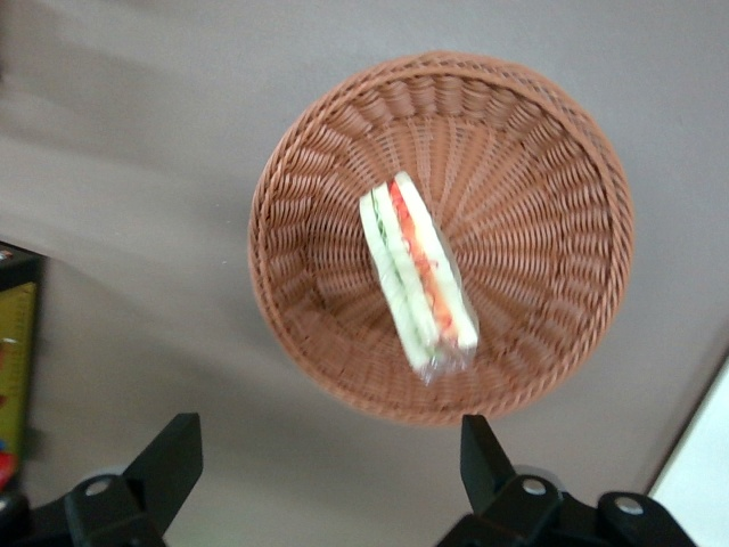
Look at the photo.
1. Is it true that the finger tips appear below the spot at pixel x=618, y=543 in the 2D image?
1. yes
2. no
2
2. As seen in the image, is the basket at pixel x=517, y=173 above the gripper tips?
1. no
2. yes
2
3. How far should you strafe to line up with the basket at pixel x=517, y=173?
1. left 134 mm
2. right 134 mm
2
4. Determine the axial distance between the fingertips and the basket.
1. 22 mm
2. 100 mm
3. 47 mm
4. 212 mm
4
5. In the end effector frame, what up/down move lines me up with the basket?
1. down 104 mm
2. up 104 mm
2
